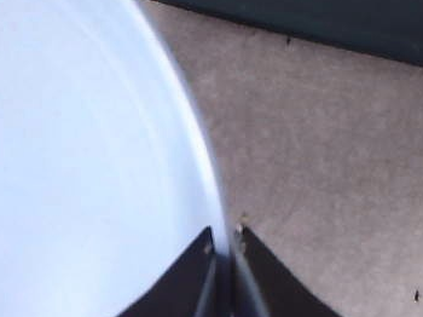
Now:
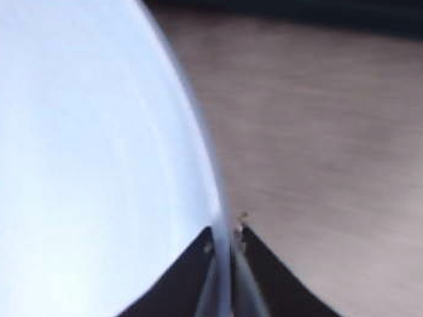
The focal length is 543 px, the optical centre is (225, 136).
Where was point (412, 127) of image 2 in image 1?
[379, 118]
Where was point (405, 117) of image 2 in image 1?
[375, 111]
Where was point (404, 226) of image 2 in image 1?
[367, 189]
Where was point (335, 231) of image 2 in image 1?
[316, 191]
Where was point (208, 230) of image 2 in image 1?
on the gripper
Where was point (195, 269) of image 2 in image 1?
on the gripper
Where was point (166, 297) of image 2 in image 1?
on the gripper
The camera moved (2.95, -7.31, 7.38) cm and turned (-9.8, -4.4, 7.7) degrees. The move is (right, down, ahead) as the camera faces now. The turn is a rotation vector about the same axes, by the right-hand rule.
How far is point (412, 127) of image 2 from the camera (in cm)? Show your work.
In image 1: (379, 118)
Lens distortion: small
With the camera's turn undone = (379, 118) rotated by (9.8, 4.4, -7.7) degrees = (419, -3)
Disparity in y = -3 - 127 = -130 px
Pixels from centre = -3 - 136 = -139 px
Depth = (focal length × move down - pixels from centre × move ahead) / disparity = (543 × (-7.31) - (-139) × 7.38) / (-130) = (-3969.33 - (-1025.82)) / (-130) = -2943.51 / (-130) = 22.6 cm
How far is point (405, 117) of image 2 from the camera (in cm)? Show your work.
In image 1: (375, 111)
Lens distortion: small
With the camera's turn undone = (375, 111) rotated by (9.8, 4.4, -7.7) degrees = (414, -9)
Disparity in y = -9 - 117 = -126 px
Pixels from centre = -9 - 136 = -145 px
Depth = (focal length × move down - pixels from centre × move ahead) / disparity = (543 × (-7.31) - (-145) × 7.38) / (-126) = (-3969.33 - (-1070.1)) / (-126) = -2899.23 / (-126) = 23.0 cm
